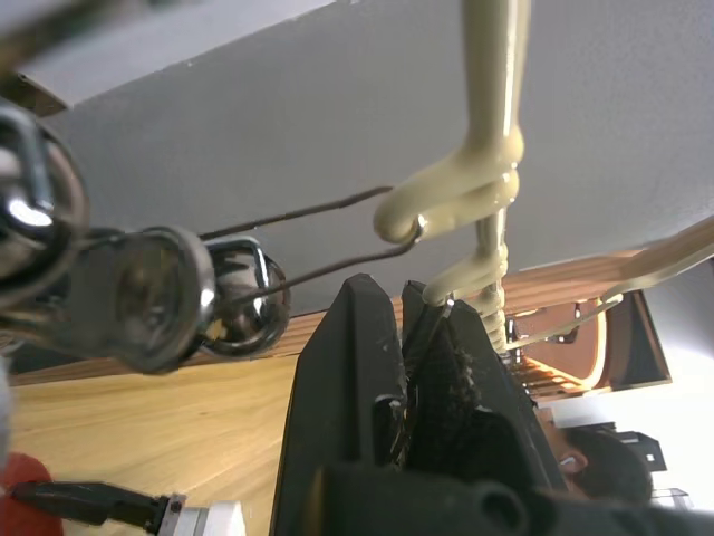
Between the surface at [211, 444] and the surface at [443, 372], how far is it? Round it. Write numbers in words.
thirty-nine centimetres

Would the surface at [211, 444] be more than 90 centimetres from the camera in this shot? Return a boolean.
false

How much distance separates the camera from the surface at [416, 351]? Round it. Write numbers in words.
eight centimetres

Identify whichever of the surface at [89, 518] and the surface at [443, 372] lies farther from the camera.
the surface at [89, 518]

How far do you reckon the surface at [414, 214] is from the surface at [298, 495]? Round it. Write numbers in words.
four centimetres

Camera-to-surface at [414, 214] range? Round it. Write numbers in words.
seven centimetres

